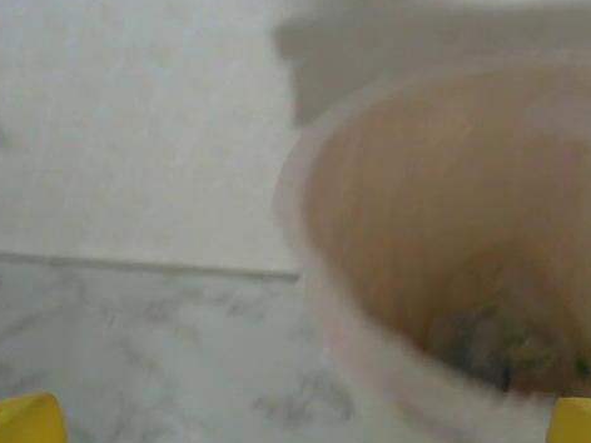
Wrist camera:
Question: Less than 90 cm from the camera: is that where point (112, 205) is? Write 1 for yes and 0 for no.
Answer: 1

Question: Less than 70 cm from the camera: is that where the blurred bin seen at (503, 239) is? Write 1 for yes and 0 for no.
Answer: 1

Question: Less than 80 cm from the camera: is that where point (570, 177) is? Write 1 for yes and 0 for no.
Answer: 1

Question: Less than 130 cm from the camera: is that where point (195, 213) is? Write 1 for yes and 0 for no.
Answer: 1

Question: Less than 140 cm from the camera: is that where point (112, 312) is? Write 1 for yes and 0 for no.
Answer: 1

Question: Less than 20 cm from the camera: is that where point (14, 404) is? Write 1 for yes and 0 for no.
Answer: 1

